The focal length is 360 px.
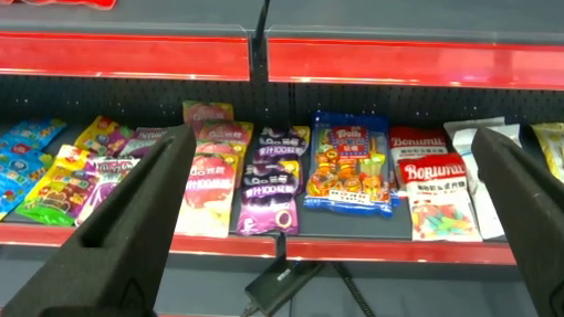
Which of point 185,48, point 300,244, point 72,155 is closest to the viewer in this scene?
point 185,48

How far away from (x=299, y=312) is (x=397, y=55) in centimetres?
79.6

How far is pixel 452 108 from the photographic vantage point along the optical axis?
30.39 inches

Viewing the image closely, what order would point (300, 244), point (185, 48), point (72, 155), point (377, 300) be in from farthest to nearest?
1. point (377, 300)
2. point (72, 155)
3. point (300, 244)
4. point (185, 48)

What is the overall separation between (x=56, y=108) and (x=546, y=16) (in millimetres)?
964

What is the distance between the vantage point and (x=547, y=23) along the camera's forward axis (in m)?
0.333

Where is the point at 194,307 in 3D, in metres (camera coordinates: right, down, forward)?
(-0.226, 0.387, 0.962)

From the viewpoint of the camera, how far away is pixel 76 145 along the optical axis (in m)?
0.809

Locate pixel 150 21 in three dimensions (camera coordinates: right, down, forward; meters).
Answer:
(-0.127, -0.133, 0.362)

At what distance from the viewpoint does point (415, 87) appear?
74.2 cm

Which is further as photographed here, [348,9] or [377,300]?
[377,300]

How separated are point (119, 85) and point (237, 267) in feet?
1.802

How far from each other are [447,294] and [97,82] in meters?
0.993

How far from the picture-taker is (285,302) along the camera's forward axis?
94.0 cm

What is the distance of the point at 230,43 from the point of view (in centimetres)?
34.9

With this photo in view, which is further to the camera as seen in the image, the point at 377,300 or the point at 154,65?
the point at 377,300

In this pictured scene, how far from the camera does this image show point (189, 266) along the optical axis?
1.025 metres

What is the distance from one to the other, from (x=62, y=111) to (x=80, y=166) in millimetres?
207

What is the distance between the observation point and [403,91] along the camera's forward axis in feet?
2.463

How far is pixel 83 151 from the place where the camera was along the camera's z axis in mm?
786

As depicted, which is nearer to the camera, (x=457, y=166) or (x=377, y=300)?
(x=457, y=166)

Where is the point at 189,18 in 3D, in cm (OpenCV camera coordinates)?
(-9.0, -13.7, 36.2)

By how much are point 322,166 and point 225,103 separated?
271 millimetres
